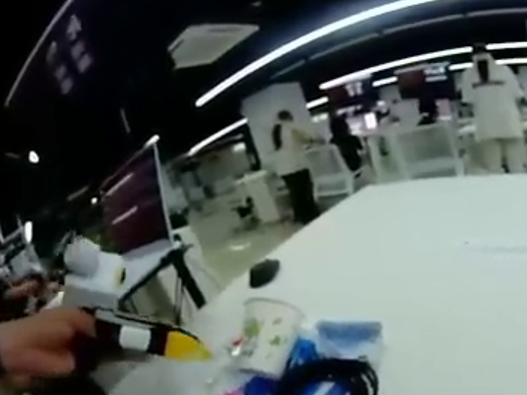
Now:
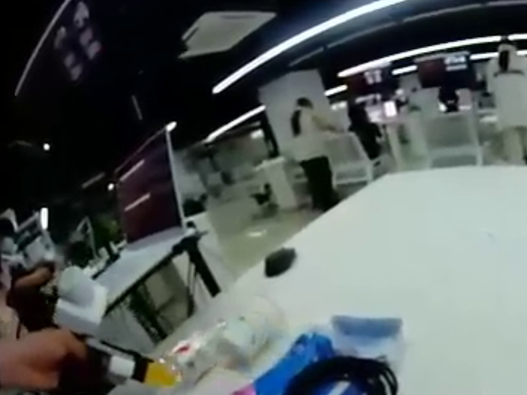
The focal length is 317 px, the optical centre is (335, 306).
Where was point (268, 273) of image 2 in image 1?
[253, 283]
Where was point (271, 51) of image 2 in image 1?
[254, 64]
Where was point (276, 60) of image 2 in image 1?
[258, 73]
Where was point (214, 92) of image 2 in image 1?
[197, 105]
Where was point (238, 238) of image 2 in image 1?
[221, 252]
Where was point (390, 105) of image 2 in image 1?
[370, 117]
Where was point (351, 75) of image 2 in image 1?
[332, 87]
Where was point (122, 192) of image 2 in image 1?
[108, 205]
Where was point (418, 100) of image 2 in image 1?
[398, 112]
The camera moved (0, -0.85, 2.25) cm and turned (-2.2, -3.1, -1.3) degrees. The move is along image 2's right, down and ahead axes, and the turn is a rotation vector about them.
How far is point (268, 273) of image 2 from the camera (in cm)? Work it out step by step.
Match in image 1: (253, 283)
Lens distortion: small
Corrected for the turn = (253, 283) rotated by (2.2, 3.1, 1.3) degrees = (271, 269)
Parallax in y = 269 - 273 = -4 px, too small to triangulate
Depth by eye ≈ 65.0 cm
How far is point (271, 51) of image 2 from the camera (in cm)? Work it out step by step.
Match in image 1: (254, 64)
Lens distortion: too large to triangulate
Depth by eye ≈ 334.2 cm
